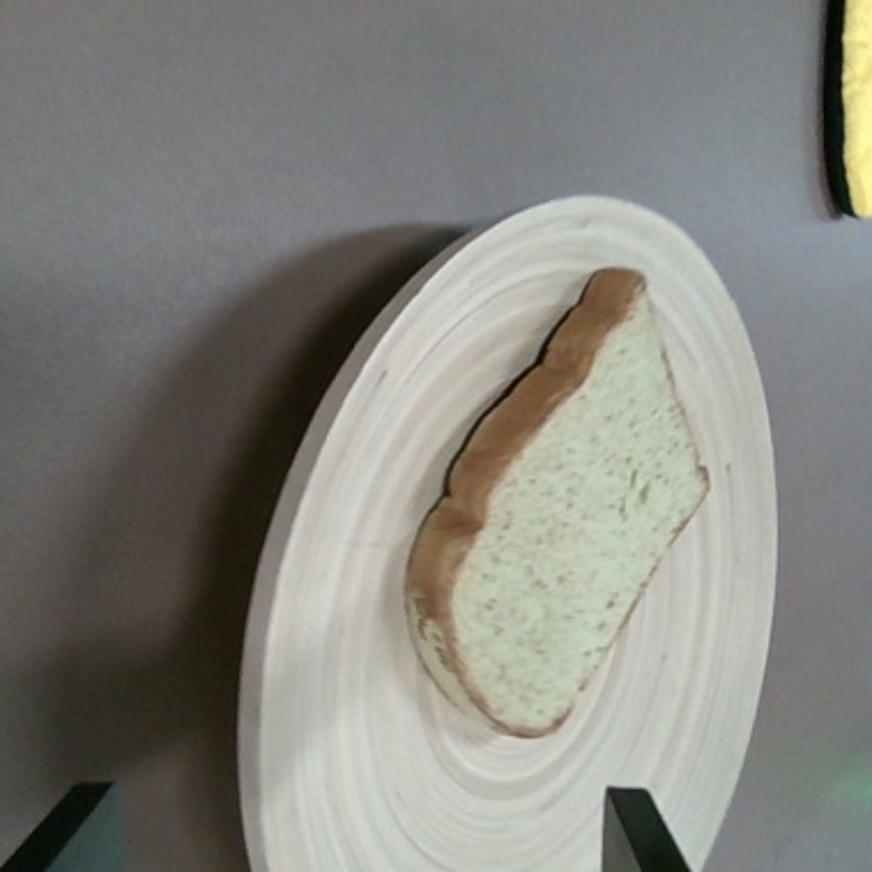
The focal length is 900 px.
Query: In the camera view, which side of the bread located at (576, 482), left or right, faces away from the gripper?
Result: right
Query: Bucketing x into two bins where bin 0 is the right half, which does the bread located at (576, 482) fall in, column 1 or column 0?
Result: column 0
